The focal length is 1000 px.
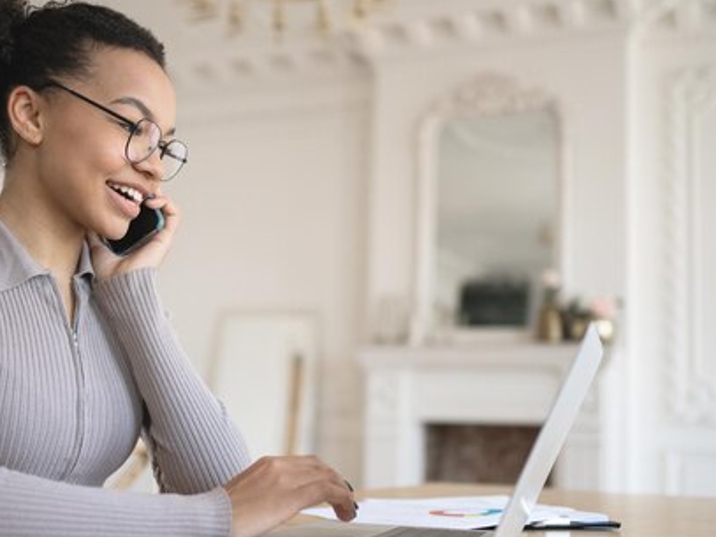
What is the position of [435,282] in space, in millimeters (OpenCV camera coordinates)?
(397, 73, 5169)

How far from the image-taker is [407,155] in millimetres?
5306

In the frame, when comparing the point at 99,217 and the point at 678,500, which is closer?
the point at 99,217

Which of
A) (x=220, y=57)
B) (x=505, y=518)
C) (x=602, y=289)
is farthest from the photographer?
(x=220, y=57)

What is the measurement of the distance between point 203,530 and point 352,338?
458cm

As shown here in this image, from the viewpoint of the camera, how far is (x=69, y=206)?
4.18 ft

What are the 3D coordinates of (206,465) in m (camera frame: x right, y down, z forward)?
(-0.19, 0.25, 1.26)

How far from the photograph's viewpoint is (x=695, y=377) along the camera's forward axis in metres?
4.74

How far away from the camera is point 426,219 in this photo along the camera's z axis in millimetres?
5186

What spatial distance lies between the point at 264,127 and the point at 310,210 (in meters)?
0.62

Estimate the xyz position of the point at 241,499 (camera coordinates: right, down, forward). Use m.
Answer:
(-0.11, 0.22, 0.93)

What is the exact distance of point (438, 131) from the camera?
528 centimetres

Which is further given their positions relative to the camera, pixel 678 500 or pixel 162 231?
pixel 678 500

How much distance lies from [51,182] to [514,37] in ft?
13.8

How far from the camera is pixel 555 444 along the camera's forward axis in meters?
0.94

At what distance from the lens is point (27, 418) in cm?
112

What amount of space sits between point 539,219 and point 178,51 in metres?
2.27

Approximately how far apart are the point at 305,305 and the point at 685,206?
2.05 metres

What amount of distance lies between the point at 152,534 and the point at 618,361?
4.16 meters

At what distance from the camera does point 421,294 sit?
5133mm

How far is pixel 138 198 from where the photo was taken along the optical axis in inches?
51.3

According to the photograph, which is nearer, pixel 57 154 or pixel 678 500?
pixel 57 154

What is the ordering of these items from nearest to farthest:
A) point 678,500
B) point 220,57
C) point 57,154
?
point 57,154
point 678,500
point 220,57
